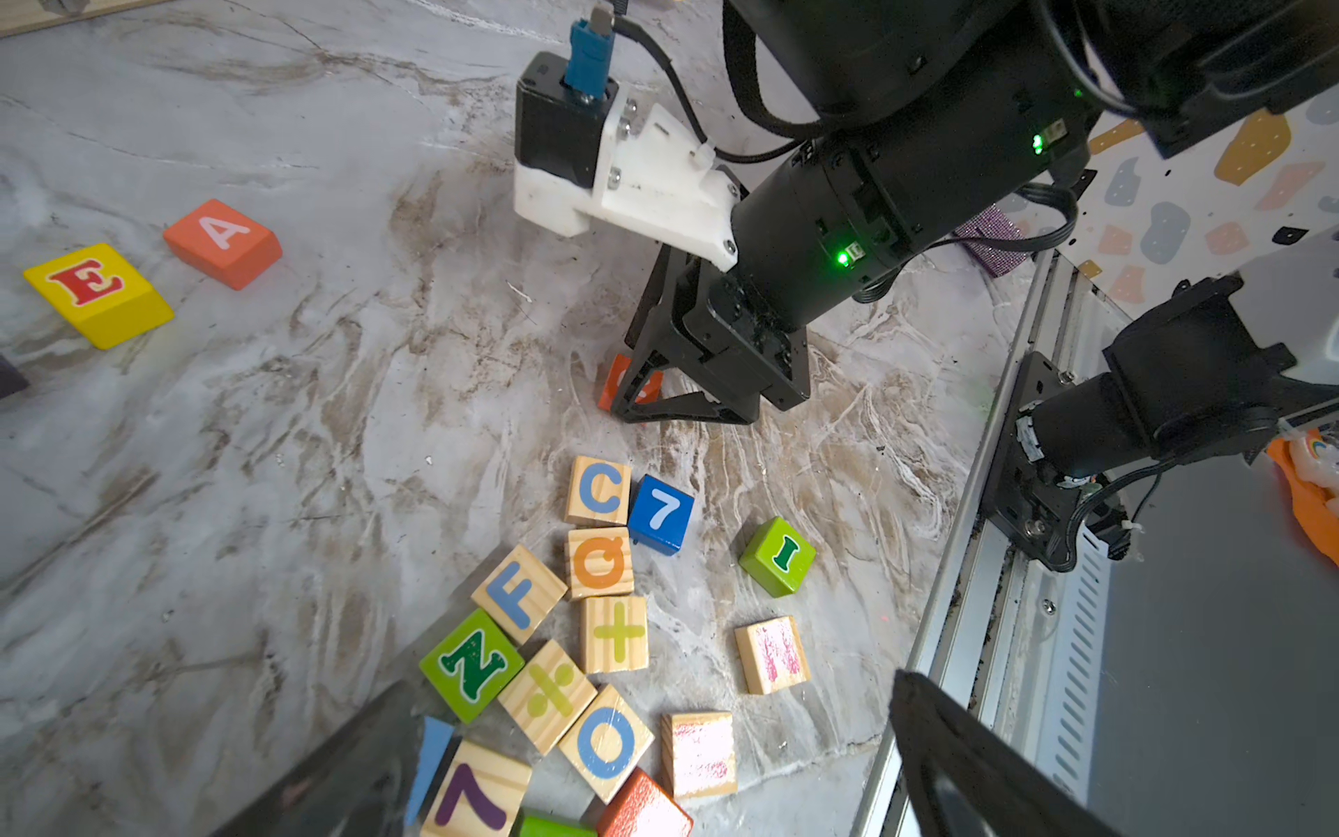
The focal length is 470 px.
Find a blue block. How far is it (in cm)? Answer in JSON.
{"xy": [657, 527], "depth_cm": 23.8}
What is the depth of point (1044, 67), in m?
0.126
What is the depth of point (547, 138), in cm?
16.4
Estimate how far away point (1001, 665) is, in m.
0.296
